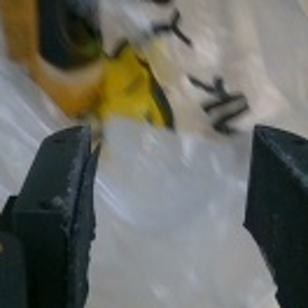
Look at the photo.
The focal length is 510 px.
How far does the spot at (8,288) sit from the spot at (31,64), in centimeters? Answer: 16.9
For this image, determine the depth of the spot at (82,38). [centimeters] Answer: 21.3
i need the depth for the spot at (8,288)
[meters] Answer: 0.061
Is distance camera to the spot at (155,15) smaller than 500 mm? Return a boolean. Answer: True
